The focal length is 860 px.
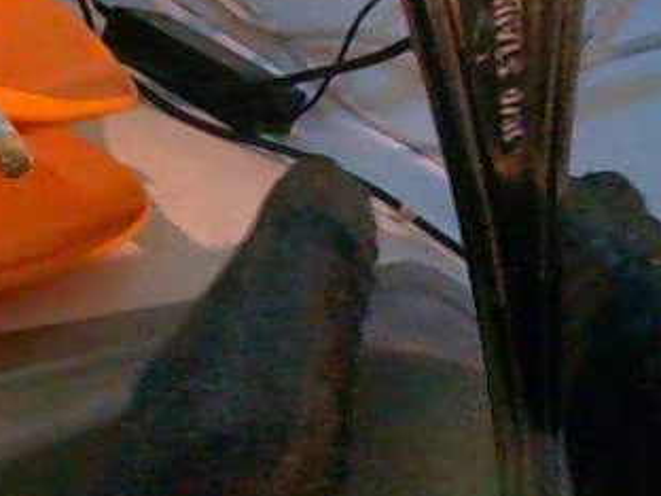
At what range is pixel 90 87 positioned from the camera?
304mm

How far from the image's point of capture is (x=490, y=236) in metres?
0.082

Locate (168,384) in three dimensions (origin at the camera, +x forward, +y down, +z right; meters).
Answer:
(0.068, 0.010, -0.012)

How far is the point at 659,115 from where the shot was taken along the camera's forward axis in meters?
0.443

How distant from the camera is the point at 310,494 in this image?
6.2cm

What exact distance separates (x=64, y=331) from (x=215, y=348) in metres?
0.222

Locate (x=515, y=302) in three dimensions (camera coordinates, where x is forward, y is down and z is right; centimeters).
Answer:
(8.7, 0.5, 1.9)

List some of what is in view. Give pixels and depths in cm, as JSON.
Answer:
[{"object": "metal utensil", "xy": [503, 51], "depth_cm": 7.2}]

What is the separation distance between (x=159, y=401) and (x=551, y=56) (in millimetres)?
43

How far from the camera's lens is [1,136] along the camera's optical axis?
0.596 ft

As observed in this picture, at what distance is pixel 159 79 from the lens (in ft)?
1.832

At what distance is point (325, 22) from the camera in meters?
0.552

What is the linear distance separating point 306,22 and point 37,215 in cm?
30.7

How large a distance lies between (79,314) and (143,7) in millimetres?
398

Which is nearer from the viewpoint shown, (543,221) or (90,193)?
(543,221)

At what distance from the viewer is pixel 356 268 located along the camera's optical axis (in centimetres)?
8.7

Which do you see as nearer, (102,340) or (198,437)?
(198,437)
